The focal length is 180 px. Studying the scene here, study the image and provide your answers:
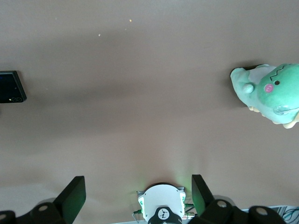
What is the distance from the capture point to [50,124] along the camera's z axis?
1.765ft

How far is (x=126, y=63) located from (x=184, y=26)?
164 millimetres

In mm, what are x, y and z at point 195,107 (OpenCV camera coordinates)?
(130, -14, 530)

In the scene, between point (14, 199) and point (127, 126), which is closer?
point (127, 126)

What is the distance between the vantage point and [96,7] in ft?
1.290

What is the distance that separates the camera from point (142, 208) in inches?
26.74

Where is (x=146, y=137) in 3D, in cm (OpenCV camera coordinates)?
(-1.3, 7.7, 57.5)

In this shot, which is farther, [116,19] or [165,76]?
[165,76]

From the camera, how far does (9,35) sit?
16.28 inches

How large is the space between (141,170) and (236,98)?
39.4 cm

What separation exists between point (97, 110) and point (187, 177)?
0.416m

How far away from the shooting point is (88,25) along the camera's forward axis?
410mm

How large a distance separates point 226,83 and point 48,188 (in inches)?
28.57

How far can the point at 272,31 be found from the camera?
17.05 inches

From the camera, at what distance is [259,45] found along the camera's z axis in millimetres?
448

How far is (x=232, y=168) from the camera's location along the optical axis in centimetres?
66.5

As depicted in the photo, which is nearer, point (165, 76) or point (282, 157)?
point (165, 76)

